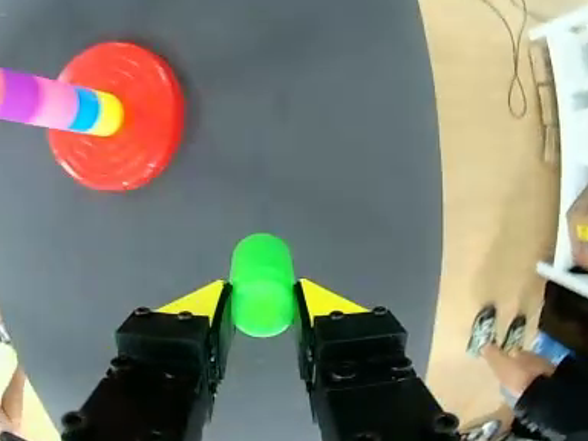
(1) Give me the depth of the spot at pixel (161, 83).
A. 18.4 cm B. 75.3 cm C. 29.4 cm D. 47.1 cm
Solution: C
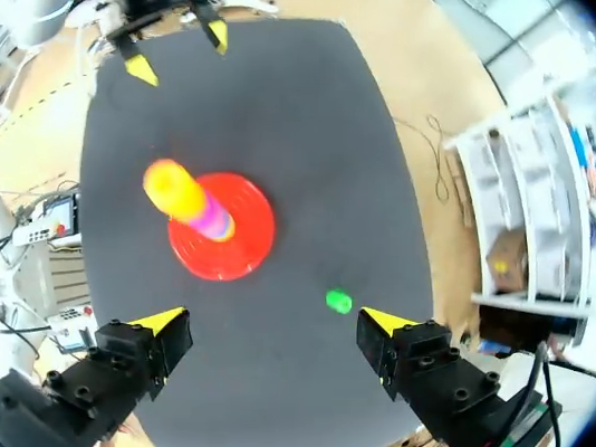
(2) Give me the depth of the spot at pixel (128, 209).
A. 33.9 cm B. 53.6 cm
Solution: A
